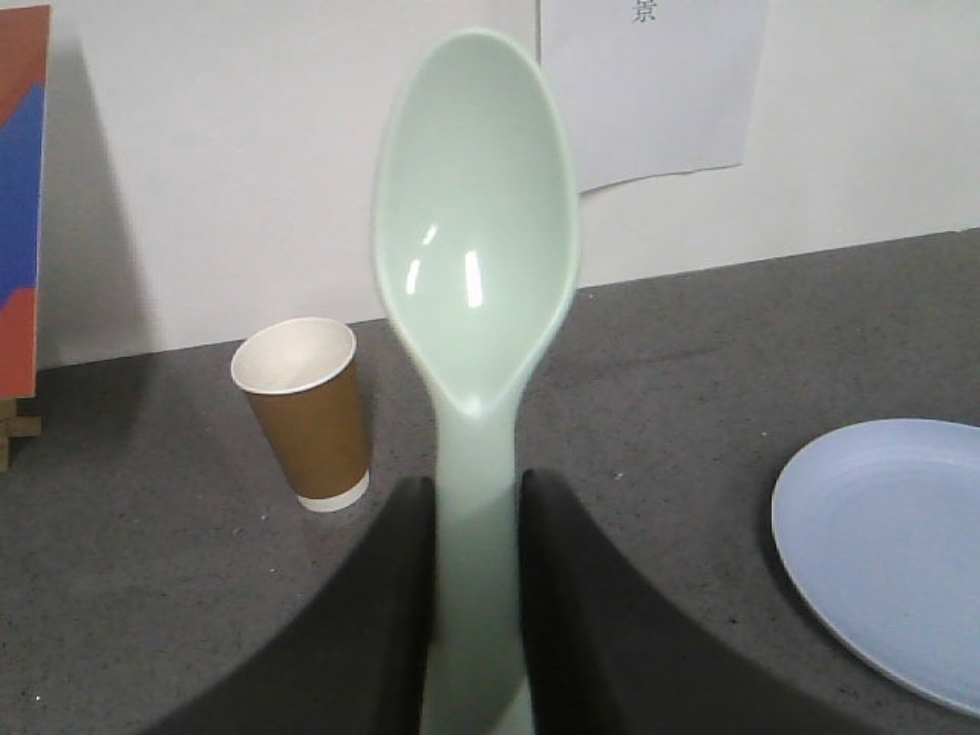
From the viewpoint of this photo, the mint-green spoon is 5.0 inches away.
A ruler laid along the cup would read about 5.7 inches.
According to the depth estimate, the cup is 20.1 inches from the camera.
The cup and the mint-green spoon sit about 15.9 inches from each other.
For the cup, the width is 3.1 inches.
